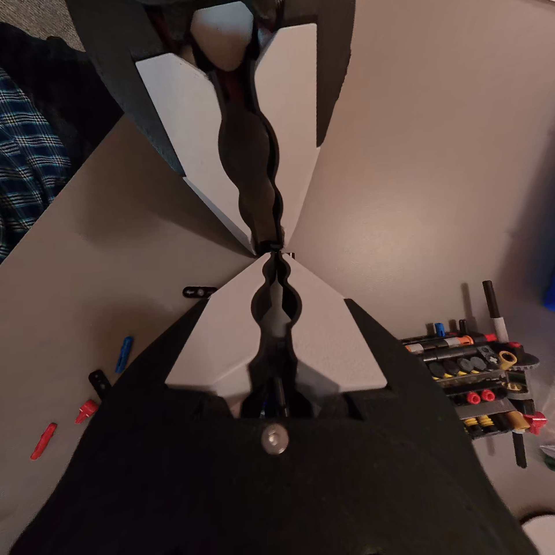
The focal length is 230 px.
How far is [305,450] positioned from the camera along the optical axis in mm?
48

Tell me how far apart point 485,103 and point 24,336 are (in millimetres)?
357

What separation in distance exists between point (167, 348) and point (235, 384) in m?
0.025

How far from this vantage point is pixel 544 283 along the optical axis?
0.164 meters

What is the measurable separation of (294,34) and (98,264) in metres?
0.169

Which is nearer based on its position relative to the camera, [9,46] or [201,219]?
[201,219]

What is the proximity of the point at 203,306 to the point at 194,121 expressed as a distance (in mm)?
76

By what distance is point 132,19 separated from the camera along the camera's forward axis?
0.075 m

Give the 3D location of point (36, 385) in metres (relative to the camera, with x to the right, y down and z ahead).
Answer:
(-0.163, 0.073, 0.157)

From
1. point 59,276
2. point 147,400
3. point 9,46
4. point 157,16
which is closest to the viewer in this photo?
point 147,400

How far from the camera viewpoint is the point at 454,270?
16.3cm

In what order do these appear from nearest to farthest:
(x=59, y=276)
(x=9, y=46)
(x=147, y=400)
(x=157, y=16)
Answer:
(x=147, y=400) → (x=157, y=16) → (x=59, y=276) → (x=9, y=46)

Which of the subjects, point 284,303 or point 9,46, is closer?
point 284,303

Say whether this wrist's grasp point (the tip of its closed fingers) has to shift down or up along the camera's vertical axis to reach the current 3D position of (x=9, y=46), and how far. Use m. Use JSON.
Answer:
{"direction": "up", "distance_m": 0.210}

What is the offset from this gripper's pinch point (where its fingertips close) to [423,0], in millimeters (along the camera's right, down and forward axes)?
(102, -180, 12)

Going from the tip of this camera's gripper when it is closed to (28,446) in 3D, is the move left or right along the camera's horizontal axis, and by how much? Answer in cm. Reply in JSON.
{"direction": "left", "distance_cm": 16.8}

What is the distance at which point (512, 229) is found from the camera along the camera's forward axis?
0.164m

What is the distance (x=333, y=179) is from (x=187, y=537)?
176mm

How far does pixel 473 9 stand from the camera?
165mm

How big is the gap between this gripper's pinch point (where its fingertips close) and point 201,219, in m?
0.060

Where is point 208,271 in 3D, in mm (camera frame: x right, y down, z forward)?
(-48, -4, 161)

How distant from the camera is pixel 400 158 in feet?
0.537

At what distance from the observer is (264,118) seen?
0.101 metres

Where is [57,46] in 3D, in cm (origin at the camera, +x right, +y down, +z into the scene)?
(-23.5, -24.7, 24.9)

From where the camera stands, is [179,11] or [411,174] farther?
[411,174]

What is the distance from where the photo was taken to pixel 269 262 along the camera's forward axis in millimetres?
123

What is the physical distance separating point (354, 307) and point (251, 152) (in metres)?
0.131
